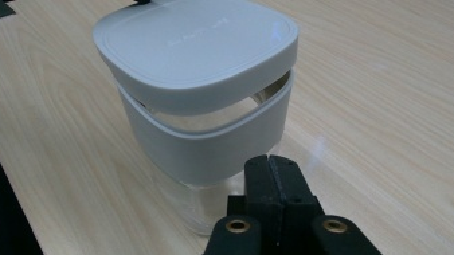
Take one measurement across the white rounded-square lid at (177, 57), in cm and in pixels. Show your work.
Real size ≈ 7.8 cm
Edge pixels: (102, 57), (294, 57)
Size in the image = 294 - 102 = 192 px
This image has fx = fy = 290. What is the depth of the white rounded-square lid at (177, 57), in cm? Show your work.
Distance = focal length × real size / size in the image = 290 × 7.8 / 192 = 11.8 cm
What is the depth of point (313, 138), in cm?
24.5
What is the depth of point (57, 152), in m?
0.227
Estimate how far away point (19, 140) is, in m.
0.233
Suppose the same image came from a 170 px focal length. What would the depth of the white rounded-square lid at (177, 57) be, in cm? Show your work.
Distance = focal length × real size / size in the image = 170 × 7.8 / 192 = 6.9 cm
